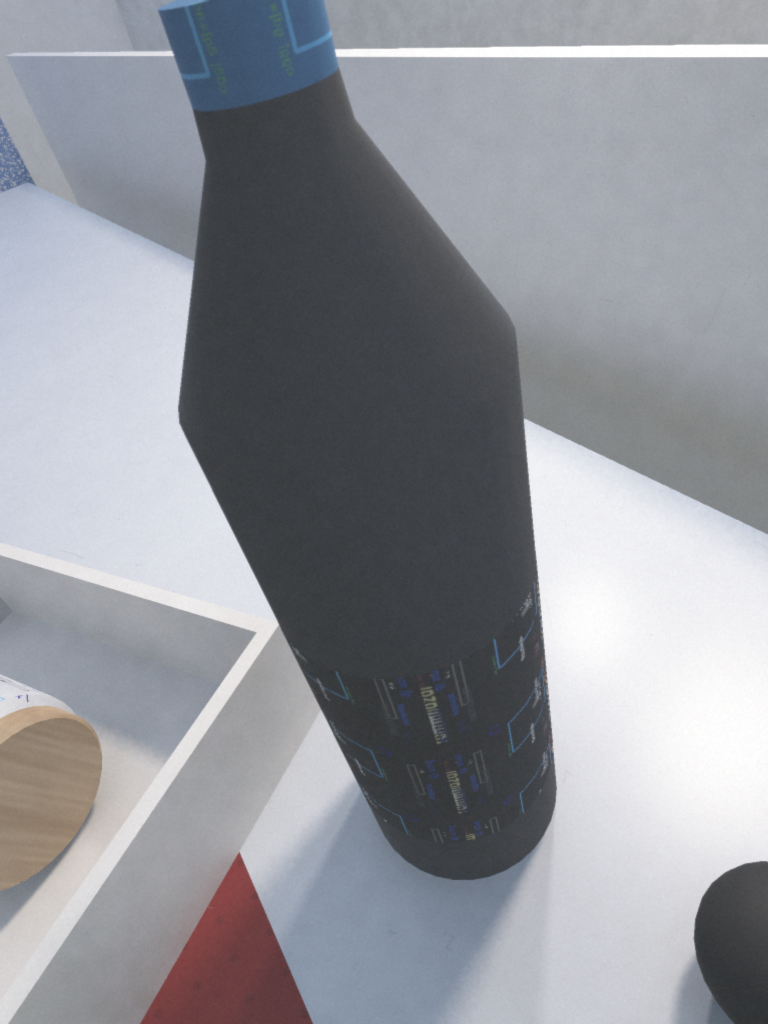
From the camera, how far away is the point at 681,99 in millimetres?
387

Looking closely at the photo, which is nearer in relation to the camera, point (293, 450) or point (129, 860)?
point (293, 450)

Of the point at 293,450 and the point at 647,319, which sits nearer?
the point at 293,450

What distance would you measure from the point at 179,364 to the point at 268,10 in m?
0.633

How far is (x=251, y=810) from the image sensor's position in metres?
0.332

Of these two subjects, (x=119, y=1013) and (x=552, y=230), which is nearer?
(x=119, y=1013)

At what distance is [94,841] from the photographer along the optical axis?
34.5 centimetres

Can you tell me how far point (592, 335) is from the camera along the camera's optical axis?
1.772 feet

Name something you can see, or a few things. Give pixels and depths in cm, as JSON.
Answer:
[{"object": "bottle", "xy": [365, 441], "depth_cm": 14.4}]

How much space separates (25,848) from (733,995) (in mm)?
293

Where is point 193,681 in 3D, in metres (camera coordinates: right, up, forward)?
(-0.111, -0.099, 0.405)

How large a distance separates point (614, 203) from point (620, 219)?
0.036 ft

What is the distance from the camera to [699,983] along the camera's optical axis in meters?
0.257

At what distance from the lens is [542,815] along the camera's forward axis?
294mm

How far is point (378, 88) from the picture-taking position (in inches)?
22.82

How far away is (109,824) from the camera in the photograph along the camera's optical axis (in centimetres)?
35.0

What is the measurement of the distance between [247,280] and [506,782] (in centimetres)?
19.7

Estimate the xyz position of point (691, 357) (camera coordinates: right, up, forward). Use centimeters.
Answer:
(21.2, 10.6, 47.7)
